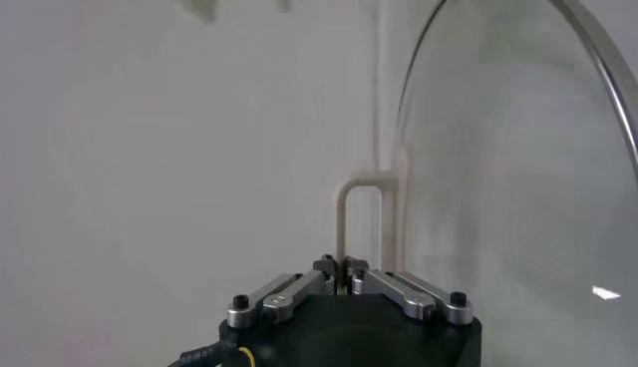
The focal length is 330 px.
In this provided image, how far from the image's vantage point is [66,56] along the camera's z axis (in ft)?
1.646

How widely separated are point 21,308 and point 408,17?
78.7 centimetres

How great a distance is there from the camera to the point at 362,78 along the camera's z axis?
53.2cm

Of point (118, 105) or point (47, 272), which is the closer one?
point (118, 105)

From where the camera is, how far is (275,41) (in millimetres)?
514

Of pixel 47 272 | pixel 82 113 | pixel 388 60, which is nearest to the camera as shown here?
pixel 388 60

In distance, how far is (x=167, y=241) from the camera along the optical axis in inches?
22.42

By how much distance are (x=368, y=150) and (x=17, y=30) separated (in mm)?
569

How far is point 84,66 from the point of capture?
1.660ft

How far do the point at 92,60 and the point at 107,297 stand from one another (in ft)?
1.330

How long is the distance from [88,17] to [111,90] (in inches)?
4.26

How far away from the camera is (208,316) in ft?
1.973

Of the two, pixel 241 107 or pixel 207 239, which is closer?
pixel 241 107

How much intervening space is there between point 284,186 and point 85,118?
1.110 ft

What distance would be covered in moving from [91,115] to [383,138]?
0.468m

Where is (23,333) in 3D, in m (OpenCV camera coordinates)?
(-0.542, 0.266, 0.590)

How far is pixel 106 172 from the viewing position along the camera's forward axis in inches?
21.27

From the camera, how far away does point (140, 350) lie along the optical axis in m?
0.608

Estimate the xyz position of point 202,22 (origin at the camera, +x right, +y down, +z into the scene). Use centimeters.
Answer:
(-18.4, -25.3, 50.2)

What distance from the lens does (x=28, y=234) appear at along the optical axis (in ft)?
1.821

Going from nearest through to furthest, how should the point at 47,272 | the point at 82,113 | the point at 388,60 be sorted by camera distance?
the point at 388,60 < the point at 82,113 < the point at 47,272

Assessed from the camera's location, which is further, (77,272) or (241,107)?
(77,272)

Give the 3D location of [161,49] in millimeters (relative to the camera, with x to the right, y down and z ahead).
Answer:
(-250, -214, 507)
